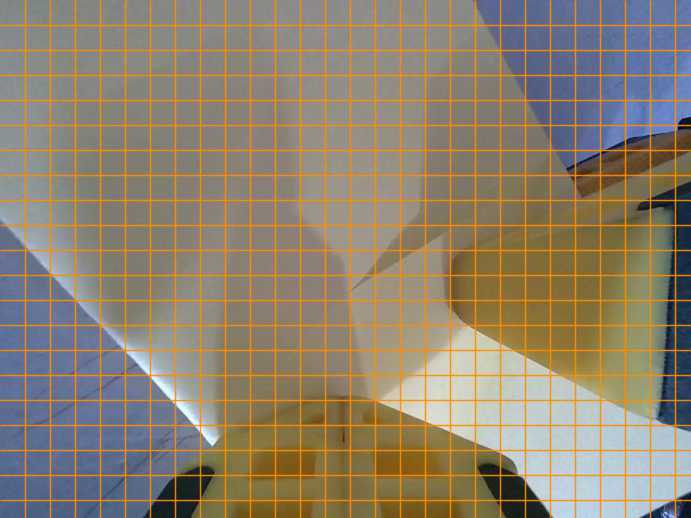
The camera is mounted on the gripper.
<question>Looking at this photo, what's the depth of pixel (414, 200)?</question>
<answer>9.5 centimeters</answer>
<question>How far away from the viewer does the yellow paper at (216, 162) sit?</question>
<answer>7.1 centimeters</answer>
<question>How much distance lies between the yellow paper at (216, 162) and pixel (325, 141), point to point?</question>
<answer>2.3 centimeters</answer>
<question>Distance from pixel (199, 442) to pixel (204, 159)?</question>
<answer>5.0 centimeters</answer>
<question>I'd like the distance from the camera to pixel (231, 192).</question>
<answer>7.3 centimeters</answer>
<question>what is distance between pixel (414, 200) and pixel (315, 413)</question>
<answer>5.0 centimeters</answer>
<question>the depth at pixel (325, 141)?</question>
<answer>8.3 centimeters</answer>
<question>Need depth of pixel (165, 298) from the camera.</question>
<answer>6.9 centimeters</answer>
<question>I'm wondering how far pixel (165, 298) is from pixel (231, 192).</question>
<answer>2.1 centimeters</answer>
